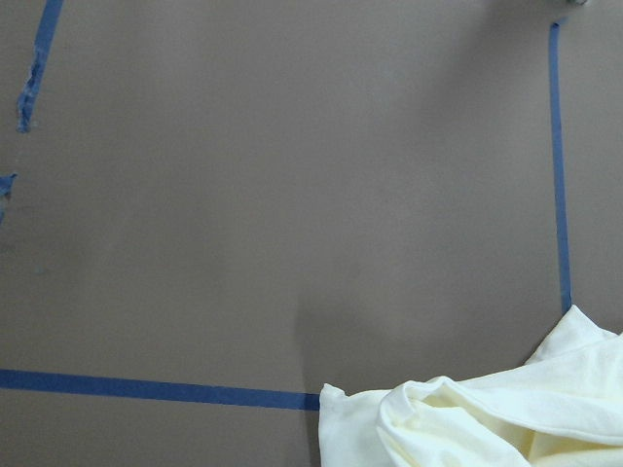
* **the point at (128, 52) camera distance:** 30.2 cm.
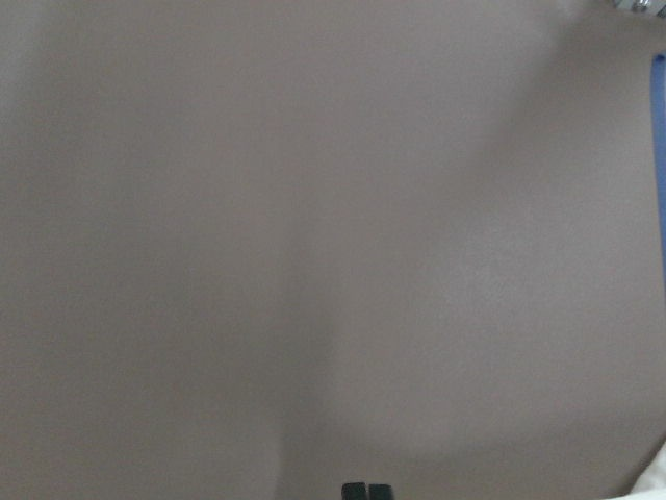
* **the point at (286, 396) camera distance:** 20.7 cm.
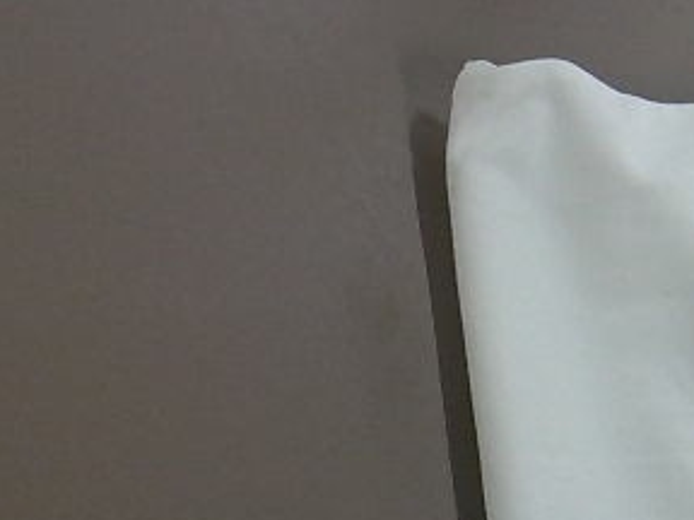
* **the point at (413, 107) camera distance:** 37.5 cm.
